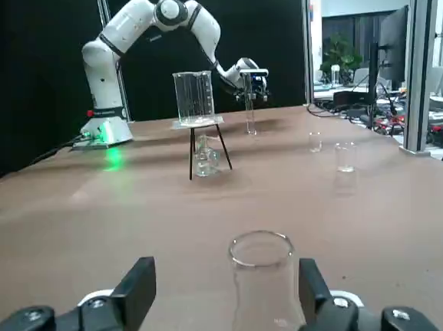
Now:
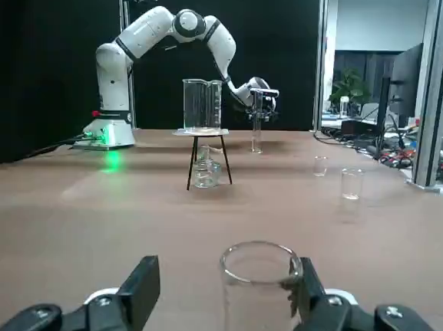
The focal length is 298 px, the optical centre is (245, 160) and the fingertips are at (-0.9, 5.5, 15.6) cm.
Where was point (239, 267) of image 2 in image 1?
[244, 254]
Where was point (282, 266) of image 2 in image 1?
[280, 250]
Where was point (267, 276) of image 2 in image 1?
[268, 259]
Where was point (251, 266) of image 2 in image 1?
[254, 252]
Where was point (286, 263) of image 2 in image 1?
[283, 248]
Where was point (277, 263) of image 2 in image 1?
[276, 247]
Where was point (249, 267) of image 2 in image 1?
[253, 253]
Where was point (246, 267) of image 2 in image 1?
[250, 254]
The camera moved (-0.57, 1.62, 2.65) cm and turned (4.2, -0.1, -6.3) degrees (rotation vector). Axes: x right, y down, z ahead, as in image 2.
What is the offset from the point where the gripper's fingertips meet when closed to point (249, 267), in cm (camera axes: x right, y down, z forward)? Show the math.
Match in image 1: (253, 253)
Lens distortion: small
With the camera's turn undone = (253, 253) rotated by (-4.2, 0.1, 6.3) degrees = (242, 278)
Shift in y = 278 - 267 = 11 px
Pixels from centre = 278 - 160 = 118 px
Depth = (focal length · move down - pixels from centre · move ahead) / shift = (298 · 1.62 - 118 · 2.65) / 11 = (482.76 - 312.7) / 11 = 170.06 / 11 = 15.5 cm
Right of the camera = (x - centre x) · depth / focal length = (249 - 245) · 15.5 / 298 = 0.2 cm
Down from the camera = (y - centre y) · depth / focal length = (267 - 160) · 15.5 / 298 = 5.6 cm
From the fingertips = (right, down, depth) - fingertips = (0.2, 5.6, 15.5) - (-0.9, 5.5, 15.6) = (1.1, 0.1, -0.1) cm
Is that point where the fingertips would close? yes
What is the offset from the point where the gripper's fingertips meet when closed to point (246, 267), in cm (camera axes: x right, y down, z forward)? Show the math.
Match in image 1: (250, 254)
Lens distortion: small
With the camera's turn undone = (250, 254) rotated by (-4.2, 0.1, 6.3) degrees = (239, 279)
Shift in y = 279 - 267 = 12 px
Pixels from centre = 279 - 160 = 119 px
Depth = (focal length · move down - pixels from centre · move ahead) / shift = (298 · 1.62 - 119 · 2.65) / 12 = (482.76 - 315.35) / 12 = 167.41 / 12 = 14.0 cm
Right of the camera = (x - centre x) · depth / focal length = (246 - 245) · 14.0 / 298 = 0.0 cm
Down from the camera = (y - centre y) · depth / focal length = (267 - 160) · 14.0 / 298 = 5.0 cm
From the fingertips = (right, down, depth) - fingertips = (0.0, 5.0, 14.0) - (-0.9, 5.5, 15.6) = (0.9, -0.5, -1.6) cm
Is that point where the fingertips would close? yes
